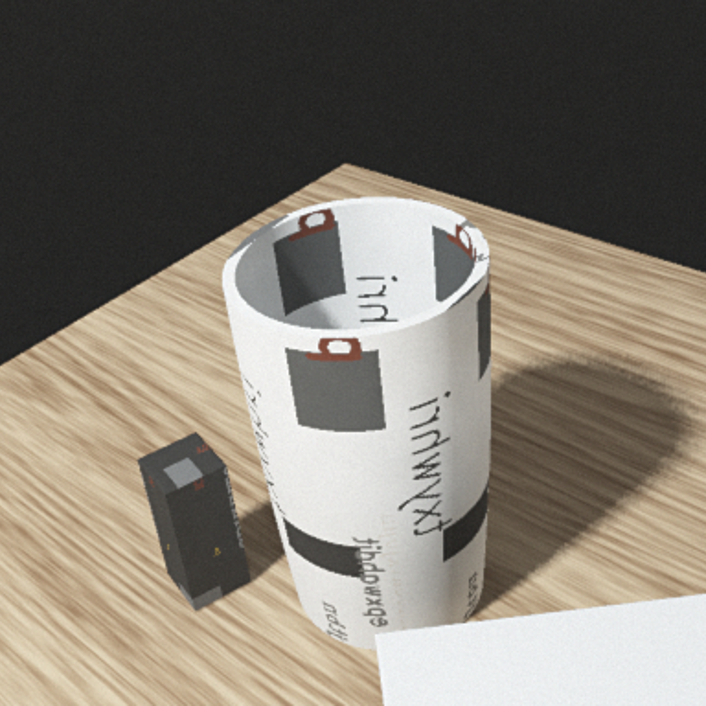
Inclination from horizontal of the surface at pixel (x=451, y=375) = 89 degrees
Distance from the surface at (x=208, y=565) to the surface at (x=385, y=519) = 0.073 meters
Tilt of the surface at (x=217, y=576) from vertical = 0 degrees
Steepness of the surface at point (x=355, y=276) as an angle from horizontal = 89 degrees
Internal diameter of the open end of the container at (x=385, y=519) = 0.061 meters
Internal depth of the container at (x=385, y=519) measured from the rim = 0.112 meters
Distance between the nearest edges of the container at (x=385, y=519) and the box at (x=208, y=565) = 0.011 meters
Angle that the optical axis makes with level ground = 35 degrees
